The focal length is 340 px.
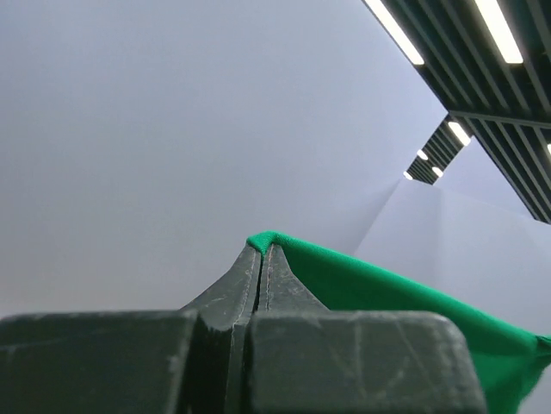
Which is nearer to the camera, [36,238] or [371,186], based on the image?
[36,238]

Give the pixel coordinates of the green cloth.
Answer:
[380, 293]

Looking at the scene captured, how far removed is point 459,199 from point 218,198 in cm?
60.3

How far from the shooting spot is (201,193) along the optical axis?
643 mm

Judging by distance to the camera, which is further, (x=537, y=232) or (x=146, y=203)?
(x=537, y=232)

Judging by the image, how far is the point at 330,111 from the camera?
0.753 meters

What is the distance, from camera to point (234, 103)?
0.613m

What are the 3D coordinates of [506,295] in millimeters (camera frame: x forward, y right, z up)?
(682, 469, -171)

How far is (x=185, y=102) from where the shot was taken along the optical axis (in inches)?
22.11

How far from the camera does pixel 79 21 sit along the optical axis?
441mm

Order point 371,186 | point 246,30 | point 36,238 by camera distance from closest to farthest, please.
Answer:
point 36,238
point 246,30
point 371,186

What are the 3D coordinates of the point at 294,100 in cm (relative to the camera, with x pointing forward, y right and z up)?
(68.6, 3.3, 22.6)

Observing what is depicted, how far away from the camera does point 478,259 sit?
0.751 metres

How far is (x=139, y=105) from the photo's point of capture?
52.1 cm

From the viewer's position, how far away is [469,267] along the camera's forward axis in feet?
2.478

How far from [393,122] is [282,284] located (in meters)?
0.891

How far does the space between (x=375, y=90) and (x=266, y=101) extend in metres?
0.316

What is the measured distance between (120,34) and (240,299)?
0.520 metres
